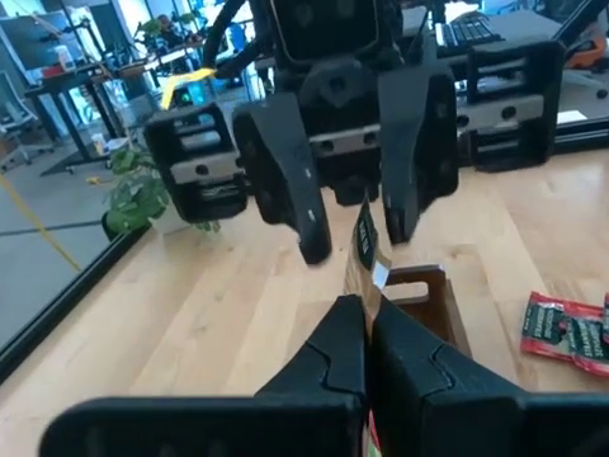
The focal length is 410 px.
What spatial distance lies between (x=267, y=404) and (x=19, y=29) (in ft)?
15.666

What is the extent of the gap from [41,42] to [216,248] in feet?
14.184

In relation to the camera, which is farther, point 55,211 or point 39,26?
point 39,26

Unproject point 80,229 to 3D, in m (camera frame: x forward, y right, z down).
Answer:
(2.974, -1.598, 0.005)

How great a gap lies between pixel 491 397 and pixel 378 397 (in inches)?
1.79

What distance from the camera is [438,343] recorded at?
75mm

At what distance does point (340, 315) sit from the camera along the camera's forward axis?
0.090 metres

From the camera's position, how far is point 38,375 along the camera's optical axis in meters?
0.419

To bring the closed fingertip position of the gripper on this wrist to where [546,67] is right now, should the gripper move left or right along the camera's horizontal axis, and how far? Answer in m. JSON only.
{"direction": "right", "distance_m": 0.085}

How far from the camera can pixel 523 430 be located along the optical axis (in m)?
0.035

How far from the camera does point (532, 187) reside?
1.679 ft

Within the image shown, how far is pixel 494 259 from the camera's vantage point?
0.408m

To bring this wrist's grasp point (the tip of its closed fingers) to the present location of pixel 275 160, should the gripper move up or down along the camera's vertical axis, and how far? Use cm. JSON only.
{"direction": "up", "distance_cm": 4.5}

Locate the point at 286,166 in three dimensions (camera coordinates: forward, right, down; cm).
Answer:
(14.7, -0.6, -2.2)

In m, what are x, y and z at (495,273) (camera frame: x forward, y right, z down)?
(0.391, 0.185, 0.044)

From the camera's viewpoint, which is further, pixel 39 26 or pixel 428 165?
pixel 39 26

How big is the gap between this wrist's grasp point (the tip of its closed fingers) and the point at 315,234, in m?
0.025

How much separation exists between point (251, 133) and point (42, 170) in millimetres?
4824

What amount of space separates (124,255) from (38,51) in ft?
13.697

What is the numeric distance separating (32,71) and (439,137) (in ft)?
15.180

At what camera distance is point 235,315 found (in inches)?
16.94

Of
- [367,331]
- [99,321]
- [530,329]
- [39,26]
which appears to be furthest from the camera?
[39,26]

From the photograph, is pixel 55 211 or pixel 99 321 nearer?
pixel 99 321

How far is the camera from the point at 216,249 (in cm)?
56.0

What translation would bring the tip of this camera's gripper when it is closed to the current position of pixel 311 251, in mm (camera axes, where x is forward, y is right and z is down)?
(13, -12, -13)

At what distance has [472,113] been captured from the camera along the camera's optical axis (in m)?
0.174

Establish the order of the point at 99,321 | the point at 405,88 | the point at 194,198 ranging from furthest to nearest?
the point at 99,321 → the point at 194,198 → the point at 405,88
